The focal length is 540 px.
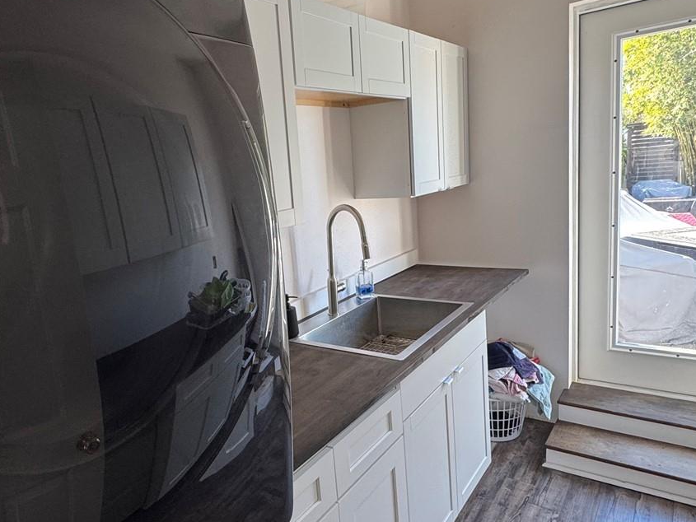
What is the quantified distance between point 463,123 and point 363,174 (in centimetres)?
78

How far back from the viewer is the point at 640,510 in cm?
243

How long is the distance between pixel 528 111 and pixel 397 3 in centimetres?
90

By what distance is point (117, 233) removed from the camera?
43 cm

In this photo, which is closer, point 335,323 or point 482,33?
point 335,323

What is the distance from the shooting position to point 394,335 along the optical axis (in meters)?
2.44

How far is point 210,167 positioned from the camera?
1.76 ft

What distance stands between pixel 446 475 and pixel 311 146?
1378 millimetres

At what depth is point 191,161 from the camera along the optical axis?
0.51m

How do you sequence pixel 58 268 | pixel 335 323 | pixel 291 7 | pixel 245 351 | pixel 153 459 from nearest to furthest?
pixel 58 268
pixel 153 459
pixel 245 351
pixel 291 7
pixel 335 323

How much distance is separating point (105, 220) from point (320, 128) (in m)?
1.96

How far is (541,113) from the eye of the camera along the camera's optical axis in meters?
2.86

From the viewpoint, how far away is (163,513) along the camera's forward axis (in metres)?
0.50

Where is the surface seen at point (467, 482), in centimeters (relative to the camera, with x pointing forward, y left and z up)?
(226, -45, -89)

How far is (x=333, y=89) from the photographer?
182cm

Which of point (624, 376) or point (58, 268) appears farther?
point (624, 376)

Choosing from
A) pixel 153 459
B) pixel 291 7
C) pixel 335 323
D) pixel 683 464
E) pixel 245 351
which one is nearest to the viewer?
pixel 153 459

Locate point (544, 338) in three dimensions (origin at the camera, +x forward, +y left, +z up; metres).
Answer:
(3.07, -1.00, -0.41)

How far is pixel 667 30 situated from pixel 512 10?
2.17 ft

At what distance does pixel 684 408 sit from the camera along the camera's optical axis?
2.84 meters

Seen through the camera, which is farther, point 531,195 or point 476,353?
point 531,195

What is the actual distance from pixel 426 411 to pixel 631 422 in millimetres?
1450

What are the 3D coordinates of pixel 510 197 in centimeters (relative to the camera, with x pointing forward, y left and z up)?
(299, -81, 34)
